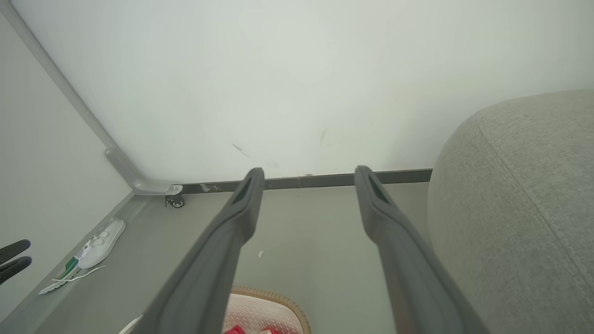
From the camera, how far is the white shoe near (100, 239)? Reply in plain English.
The photo places the white shoe near (100, 239) at a depth of 689 mm.
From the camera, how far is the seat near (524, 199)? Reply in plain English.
The photo places the seat near (524, 199) at a depth of 186 mm.
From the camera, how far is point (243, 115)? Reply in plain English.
The photo places point (243, 115) at a depth of 596 mm.
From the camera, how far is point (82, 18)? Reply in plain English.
The photo places point (82, 18) at a depth of 503 mm.
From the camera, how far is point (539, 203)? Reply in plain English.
The photo places point (539, 203) at a depth of 175 mm.
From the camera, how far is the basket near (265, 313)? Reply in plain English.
The photo places the basket near (265, 313) at a depth of 371 mm.
